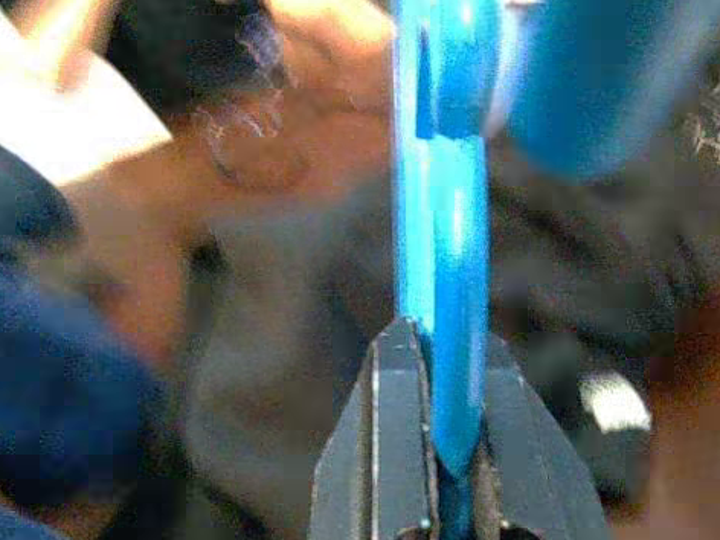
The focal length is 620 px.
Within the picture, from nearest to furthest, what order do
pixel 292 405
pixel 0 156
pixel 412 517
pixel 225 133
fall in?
pixel 412 517 → pixel 292 405 → pixel 0 156 → pixel 225 133

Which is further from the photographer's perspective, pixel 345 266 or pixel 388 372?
pixel 345 266

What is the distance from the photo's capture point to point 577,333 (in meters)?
0.23

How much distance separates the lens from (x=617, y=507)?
0.21 m

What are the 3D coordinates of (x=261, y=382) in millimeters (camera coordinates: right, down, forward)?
(-32, 37, 204)

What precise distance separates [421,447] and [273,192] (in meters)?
0.42

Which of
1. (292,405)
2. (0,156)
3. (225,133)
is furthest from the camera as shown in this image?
(225,133)

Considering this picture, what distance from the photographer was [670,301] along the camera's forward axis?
0.23 metres

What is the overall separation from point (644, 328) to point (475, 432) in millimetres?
179

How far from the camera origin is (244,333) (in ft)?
0.73

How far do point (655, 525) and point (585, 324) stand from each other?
0.231 ft

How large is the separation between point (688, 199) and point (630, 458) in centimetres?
9.4

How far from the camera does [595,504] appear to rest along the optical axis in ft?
0.23

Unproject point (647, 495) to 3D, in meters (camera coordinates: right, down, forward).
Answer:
(0.098, 0.077, 0.207)

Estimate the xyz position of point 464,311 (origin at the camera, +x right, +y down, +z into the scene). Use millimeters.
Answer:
(11, 5, 66)

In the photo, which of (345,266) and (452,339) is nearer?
(452,339)

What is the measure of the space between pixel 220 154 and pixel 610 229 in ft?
1.38

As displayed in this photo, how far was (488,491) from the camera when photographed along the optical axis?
2.72 inches

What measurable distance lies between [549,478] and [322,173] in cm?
41.7

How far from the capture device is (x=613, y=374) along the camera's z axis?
0.741 ft

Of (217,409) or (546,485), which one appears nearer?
(546,485)

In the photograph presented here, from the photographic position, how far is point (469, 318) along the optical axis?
0.07 meters

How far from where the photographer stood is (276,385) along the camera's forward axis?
0.20m
